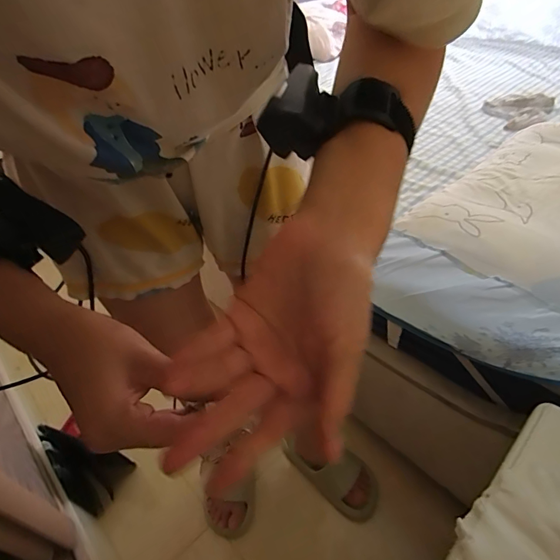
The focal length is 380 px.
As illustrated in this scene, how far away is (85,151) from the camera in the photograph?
0.699 feet

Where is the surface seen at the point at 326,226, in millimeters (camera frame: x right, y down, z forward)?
(26, -30, 211)

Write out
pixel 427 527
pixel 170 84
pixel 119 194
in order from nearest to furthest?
pixel 170 84 < pixel 119 194 < pixel 427 527

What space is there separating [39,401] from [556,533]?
1.204 meters

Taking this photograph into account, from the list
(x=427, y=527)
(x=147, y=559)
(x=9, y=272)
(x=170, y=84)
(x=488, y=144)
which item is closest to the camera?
(x=170, y=84)

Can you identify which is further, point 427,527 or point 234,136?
point 427,527

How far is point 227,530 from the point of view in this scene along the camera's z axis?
792 millimetres

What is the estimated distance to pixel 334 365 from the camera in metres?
0.182

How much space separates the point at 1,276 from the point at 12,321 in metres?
0.030

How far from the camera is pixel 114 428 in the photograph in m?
0.205

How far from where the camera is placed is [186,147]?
0.979ft

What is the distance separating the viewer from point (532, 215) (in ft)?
1.995

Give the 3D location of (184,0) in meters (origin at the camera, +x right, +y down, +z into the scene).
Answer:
(-0.045, -0.132, 0.182)

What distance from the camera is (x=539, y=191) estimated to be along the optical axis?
0.658m

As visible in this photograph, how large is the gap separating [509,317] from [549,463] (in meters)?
0.167

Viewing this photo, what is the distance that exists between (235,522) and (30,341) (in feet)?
2.420

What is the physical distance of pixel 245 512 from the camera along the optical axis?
82.6 centimetres

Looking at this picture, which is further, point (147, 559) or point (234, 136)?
point (147, 559)

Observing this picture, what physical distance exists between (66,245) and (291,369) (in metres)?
0.191

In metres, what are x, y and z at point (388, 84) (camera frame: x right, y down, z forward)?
(0.070, -0.126, 0.245)

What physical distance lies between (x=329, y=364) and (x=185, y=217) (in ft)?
1.087

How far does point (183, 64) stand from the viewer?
8.15 inches
